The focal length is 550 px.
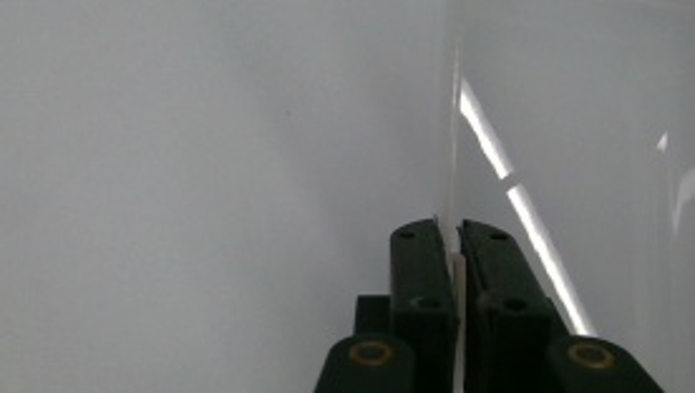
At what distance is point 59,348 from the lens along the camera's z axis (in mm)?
119

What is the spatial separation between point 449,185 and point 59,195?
0.287 ft

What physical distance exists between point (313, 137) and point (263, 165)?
1.4cm

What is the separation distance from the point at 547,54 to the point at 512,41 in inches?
0.42

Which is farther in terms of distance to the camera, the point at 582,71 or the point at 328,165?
the point at 328,165

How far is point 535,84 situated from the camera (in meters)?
0.113

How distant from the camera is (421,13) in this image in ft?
0.478

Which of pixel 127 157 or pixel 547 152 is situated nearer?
pixel 547 152

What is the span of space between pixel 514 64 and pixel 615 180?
0.113ft

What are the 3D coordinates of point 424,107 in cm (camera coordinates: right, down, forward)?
(2.0, -2.2, 13.7)

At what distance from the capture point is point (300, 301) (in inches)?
4.87

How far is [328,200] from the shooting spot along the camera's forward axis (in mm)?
131

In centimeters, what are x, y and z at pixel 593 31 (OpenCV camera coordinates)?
(5.3, -3.5, 11.5)

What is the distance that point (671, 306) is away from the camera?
9.4 cm

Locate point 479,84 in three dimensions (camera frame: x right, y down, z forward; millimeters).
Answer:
(30, -25, 124)

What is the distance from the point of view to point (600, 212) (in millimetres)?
99

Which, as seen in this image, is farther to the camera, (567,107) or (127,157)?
(127,157)

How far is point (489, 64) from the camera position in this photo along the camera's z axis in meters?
0.125

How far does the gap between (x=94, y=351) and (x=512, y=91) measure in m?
0.105

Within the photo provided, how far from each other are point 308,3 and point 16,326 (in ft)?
0.332

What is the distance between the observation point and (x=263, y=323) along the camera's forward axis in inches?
4.80
